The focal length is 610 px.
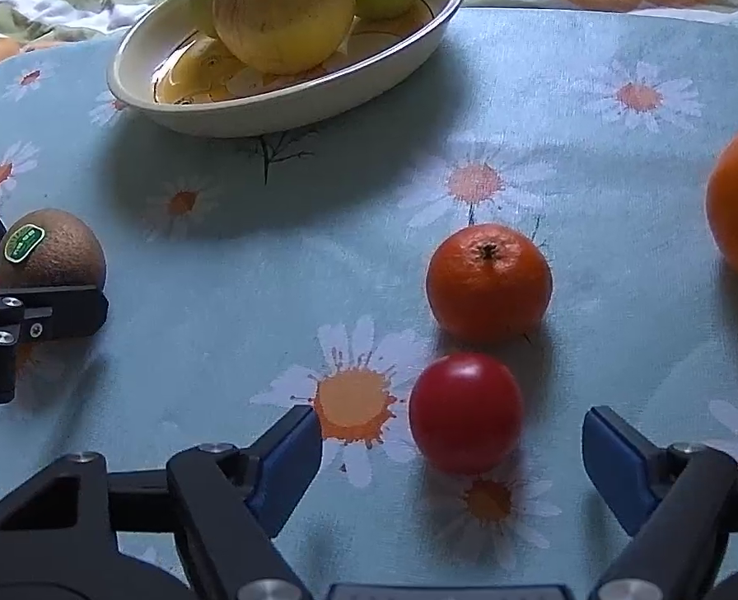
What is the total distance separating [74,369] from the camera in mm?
216

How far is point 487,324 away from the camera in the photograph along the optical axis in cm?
17.6

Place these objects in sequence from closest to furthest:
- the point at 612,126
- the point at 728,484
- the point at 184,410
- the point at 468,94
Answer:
the point at 728,484 → the point at 184,410 → the point at 612,126 → the point at 468,94

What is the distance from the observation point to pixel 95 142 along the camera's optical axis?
314 mm

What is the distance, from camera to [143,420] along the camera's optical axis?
197mm

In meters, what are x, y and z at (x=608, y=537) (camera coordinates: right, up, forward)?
(0.061, -0.064, 0.145)

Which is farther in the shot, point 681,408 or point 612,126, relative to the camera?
point 612,126

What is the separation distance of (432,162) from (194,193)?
10.6 centimetres

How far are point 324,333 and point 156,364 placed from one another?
63mm

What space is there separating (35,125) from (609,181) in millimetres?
344

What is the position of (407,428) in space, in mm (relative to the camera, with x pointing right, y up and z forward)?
(11, -38, 177)

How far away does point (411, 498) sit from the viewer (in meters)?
0.16

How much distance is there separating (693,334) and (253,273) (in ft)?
0.51

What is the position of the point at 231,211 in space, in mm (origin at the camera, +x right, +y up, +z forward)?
(-58, 37, 252)

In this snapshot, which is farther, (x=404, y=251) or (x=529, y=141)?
(x=529, y=141)

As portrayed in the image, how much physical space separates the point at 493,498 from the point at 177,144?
227 millimetres

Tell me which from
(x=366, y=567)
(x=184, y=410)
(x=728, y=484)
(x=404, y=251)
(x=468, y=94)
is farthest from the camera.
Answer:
(x=468, y=94)

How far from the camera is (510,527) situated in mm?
153

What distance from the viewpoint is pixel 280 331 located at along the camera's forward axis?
0.21 metres

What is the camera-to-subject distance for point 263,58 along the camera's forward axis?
0.27 meters

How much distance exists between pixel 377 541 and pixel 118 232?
18.0cm

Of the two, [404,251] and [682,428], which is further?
[404,251]

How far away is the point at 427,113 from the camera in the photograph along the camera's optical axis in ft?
0.88
